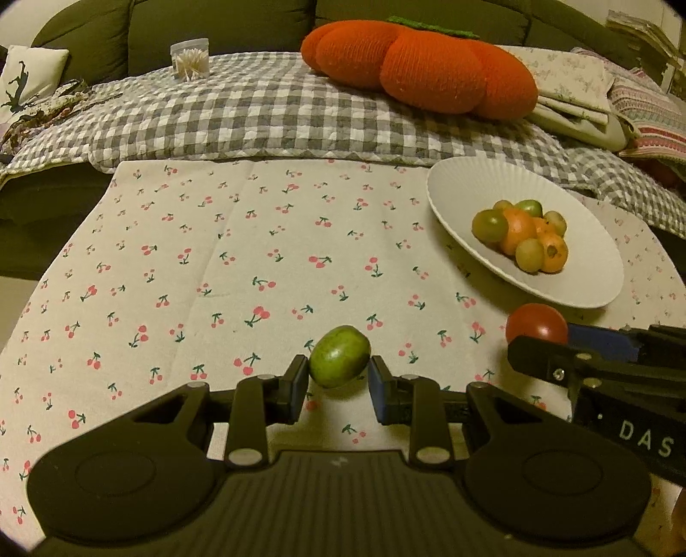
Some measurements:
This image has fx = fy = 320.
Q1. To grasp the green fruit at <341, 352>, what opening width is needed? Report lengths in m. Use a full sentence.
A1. The width across the green fruit at <341, 352> works out to 0.032 m.

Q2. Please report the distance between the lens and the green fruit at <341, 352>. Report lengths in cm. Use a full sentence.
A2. The z-distance from the camera to the green fruit at <341, 352> is 14.4 cm.

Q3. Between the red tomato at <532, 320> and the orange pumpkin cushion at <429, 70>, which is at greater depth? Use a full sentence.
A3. Of the red tomato at <532, 320> and the orange pumpkin cushion at <429, 70>, the one sitting further away is the orange pumpkin cushion.

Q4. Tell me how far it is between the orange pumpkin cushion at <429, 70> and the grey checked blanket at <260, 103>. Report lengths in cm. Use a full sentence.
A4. distance from the orange pumpkin cushion at <429, 70> to the grey checked blanket at <260, 103> is roughly 20.0 cm

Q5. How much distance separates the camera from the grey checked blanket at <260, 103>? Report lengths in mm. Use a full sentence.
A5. The distance from the camera to the grey checked blanket at <260, 103> is 329 mm.

